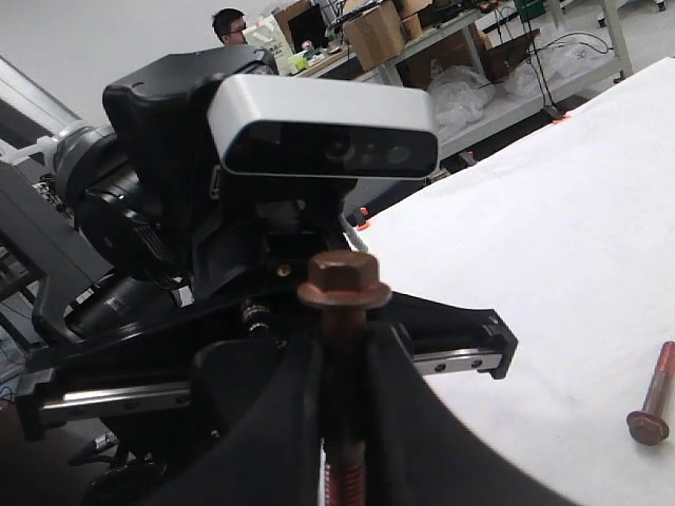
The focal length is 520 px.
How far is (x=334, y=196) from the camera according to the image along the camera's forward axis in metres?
0.177

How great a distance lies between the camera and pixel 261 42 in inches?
114.55

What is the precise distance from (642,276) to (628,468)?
0.521 feet

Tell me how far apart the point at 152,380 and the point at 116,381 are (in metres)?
0.010

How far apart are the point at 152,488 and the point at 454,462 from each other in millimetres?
438

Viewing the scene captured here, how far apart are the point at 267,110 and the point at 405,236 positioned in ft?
1.591

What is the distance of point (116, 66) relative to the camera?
3.603 meters

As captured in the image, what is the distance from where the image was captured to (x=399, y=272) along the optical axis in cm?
55.0

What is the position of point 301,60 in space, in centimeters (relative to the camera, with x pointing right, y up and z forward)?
(-23.3, 93.8, 287.9)

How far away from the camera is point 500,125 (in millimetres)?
2324

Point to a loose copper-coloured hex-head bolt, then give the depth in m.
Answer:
(649, 393), 0.295 m

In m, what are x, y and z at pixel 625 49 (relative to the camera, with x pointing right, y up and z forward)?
(1.219, 0.775, 2.235)

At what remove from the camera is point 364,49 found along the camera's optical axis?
2175 millimetres

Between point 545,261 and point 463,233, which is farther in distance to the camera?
point 463,233

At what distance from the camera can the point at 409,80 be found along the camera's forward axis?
2.660 meters

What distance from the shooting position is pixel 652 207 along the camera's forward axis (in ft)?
1.447

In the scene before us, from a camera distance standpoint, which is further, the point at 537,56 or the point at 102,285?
the point at 537,56

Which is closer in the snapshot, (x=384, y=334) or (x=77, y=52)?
(x=384, y=334)
